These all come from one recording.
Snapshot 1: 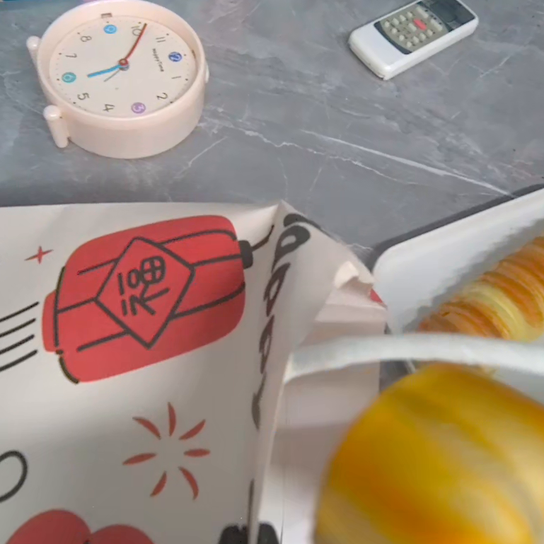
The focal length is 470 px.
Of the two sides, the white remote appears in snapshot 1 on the right.
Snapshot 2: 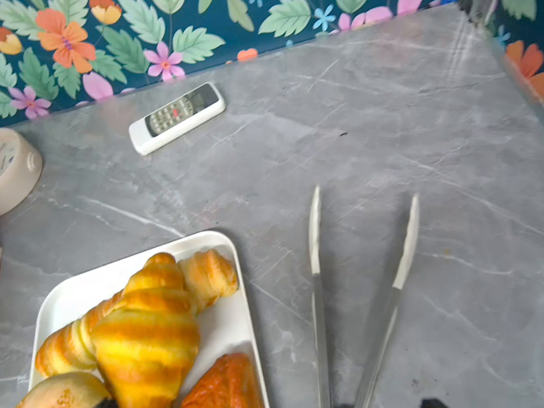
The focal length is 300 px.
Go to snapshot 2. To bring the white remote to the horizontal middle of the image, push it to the right.
